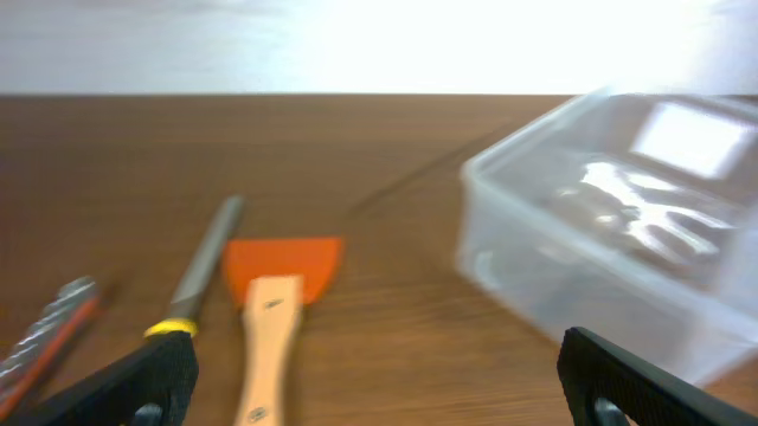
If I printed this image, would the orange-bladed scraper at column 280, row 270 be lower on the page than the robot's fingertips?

No

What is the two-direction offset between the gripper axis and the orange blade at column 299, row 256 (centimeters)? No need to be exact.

Left: 7 centimeters, down: 10 centimeters

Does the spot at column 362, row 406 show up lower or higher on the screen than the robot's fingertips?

Lower

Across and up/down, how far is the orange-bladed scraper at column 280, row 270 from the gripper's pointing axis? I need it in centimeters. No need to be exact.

Left: 8 centimeters, down: 10 centimeters

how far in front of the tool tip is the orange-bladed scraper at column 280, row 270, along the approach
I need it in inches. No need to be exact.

7 inches

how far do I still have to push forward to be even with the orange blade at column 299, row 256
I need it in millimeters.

200 millimeters

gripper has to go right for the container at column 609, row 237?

Yes

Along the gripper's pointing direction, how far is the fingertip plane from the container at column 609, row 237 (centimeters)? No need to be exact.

25 centimeters

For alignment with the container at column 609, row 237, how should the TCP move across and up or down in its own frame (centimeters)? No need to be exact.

Right: 22 centimeters, down: 11 centimeters

